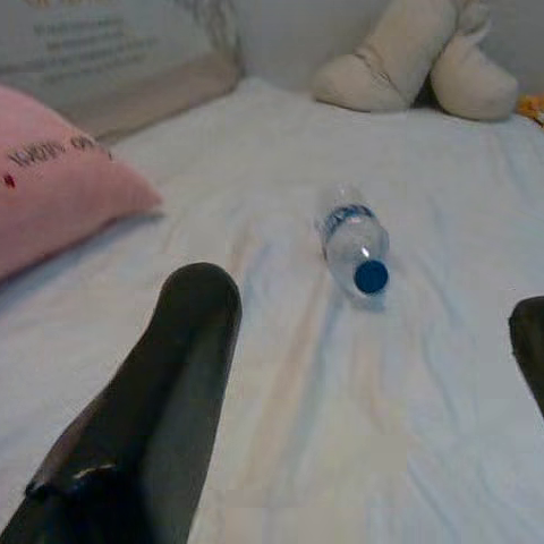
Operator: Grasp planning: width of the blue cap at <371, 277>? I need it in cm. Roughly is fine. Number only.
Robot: 3
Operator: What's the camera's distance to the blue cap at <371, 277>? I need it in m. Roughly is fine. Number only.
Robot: 0.39
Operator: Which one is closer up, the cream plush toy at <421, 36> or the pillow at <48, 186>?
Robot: pillow
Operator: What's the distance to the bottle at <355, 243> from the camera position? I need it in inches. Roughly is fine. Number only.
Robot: 16
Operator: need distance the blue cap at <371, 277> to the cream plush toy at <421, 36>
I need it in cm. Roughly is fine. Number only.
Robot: 83
